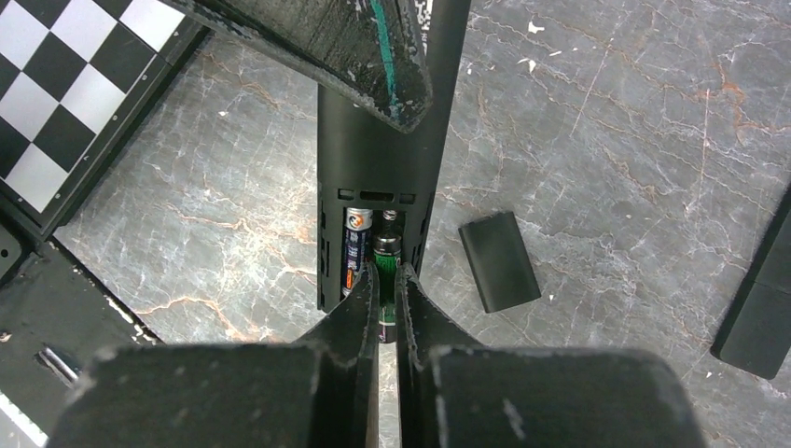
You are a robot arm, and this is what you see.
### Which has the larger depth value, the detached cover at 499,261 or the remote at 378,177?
The detached cover.

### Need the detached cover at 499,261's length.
6.3 centimeters.

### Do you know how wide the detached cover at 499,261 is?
3.9 centimeters.

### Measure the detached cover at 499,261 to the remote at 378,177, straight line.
17.3 centimeters.

